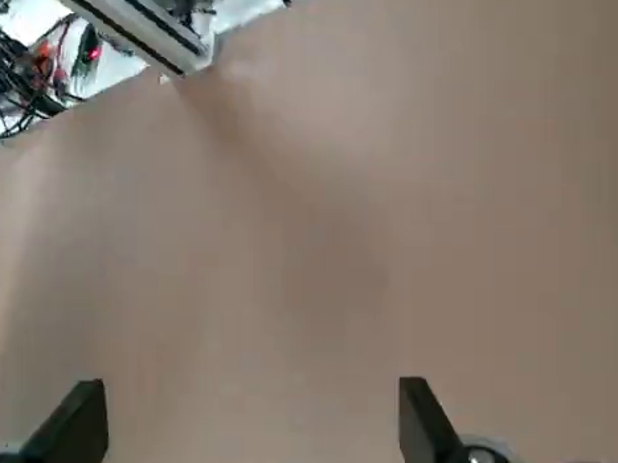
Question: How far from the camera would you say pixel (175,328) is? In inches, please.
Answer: Pixel (175,328) is at a depth of 16.6 inches.

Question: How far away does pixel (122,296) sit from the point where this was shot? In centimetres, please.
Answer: Looking through the camera, pixel (122,296) is about 47.1 centimetres away.

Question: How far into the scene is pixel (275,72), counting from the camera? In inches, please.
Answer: Pixel (275,72) sits 18.0 inches from the camera.

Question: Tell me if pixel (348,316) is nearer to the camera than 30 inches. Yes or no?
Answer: Yes

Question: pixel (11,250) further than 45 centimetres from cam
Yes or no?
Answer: Yes

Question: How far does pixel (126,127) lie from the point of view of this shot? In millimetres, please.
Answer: Measured from the camera, pixel (126,127) is 559 millimetres away.

